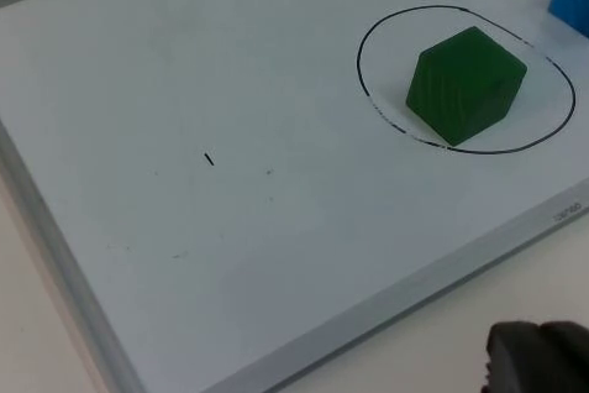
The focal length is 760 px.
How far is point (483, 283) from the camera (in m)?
0.447
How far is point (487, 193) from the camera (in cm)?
48.7
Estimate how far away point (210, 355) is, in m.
0.413
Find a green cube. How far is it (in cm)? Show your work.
Pixel: (464, 84)
Opposite edges: (427, 123), (499, 44)
Apparent span = √((499 - 427)² + (123 - 44)²) = 107 px
True span ≈ 6.8 cm
Distance = focal length × true span / apparent span = 760 × 6.8 / 107 = 48.3 cm
